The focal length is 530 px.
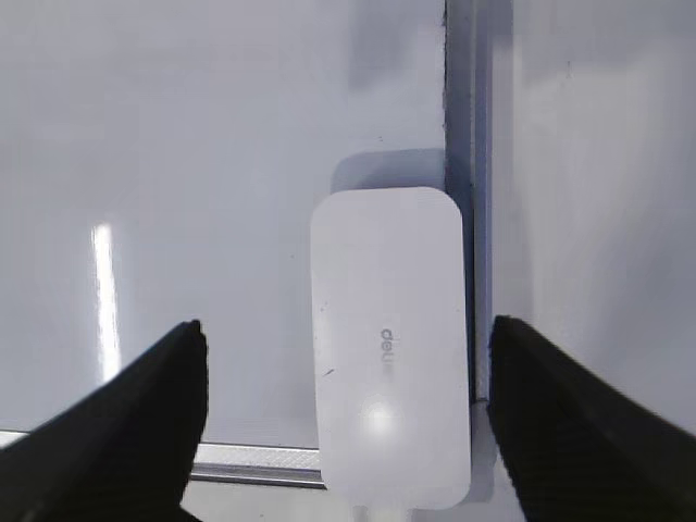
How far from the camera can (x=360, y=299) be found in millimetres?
219

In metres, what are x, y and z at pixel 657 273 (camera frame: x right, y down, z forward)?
(0.130, 0.014, 0.227)

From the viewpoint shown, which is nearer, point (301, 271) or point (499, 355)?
point (499, 355)

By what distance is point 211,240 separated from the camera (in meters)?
0.250

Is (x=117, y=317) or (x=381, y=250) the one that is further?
(x=117, y=317)

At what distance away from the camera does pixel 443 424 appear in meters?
0.214

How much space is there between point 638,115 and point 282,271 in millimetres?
167

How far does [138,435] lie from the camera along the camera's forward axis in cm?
8.1

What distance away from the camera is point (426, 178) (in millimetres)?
233

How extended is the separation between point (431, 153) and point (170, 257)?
0.131 m

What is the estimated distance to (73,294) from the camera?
10.29 inches

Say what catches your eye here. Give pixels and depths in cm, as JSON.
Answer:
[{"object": "eraser", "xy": [389, 343], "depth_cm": 21.7}]

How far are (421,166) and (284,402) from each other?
126 mm

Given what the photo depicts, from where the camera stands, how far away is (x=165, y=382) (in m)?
0.093

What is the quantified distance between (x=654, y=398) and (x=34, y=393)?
290 millimetres

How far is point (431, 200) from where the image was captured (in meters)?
0.214

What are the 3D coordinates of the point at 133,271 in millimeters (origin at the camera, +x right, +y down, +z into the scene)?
(-104, 14, 256)
